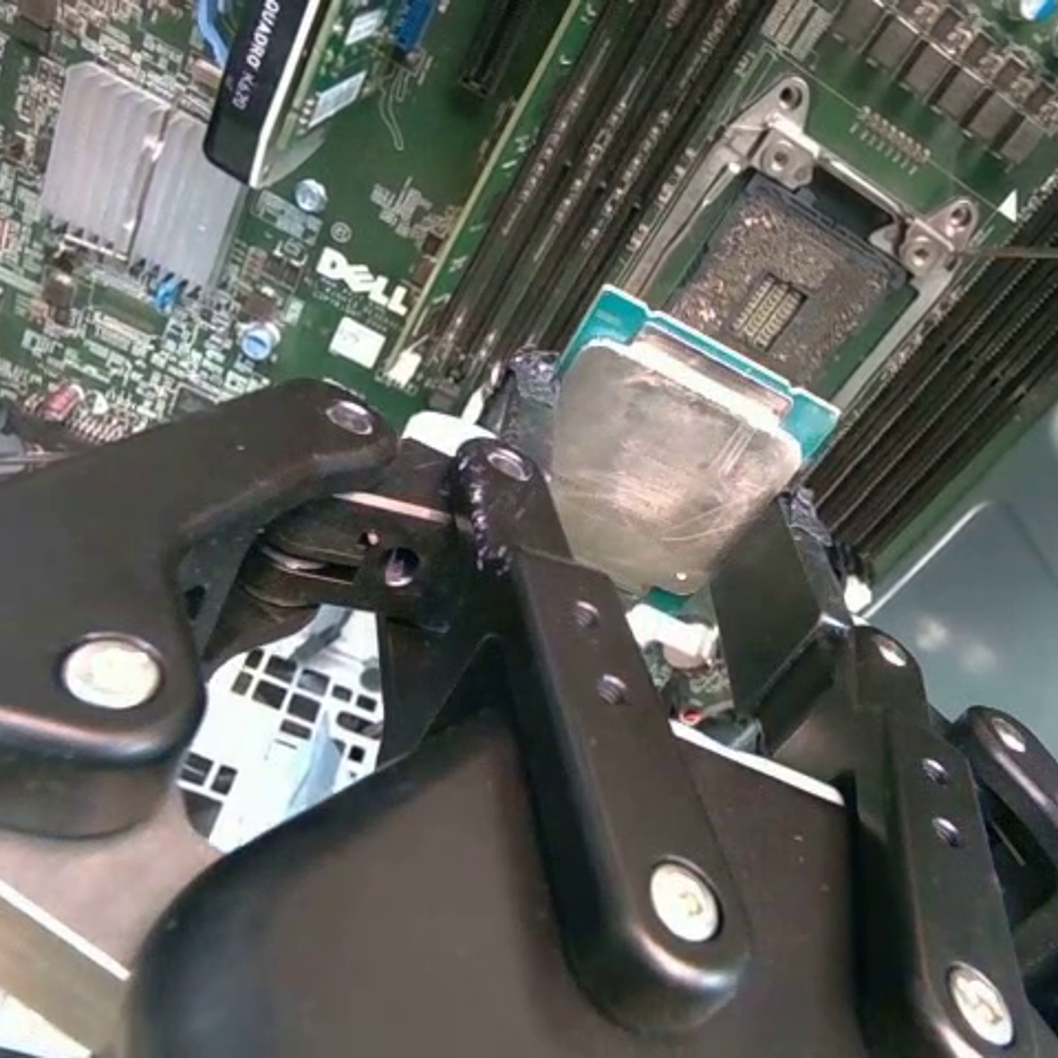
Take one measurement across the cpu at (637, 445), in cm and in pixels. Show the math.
True size ≈ 4.0 cm
Edges: (556, 400), (757, 513)
Size in the image = √((757 − 556)² + (513 − 400)²) = 231 px
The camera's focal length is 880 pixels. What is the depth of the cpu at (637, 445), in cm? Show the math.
Distance = focal length × true size / size in the image = 880 × 4.0 / 231 = 15.2 cm
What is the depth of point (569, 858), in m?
0.064
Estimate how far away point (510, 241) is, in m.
0.230
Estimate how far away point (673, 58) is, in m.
0.206
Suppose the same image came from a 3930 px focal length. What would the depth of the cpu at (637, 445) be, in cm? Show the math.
Distance = focal length × true size / size in the image = 3930 × 4.0 / 231 = 68.1 cm
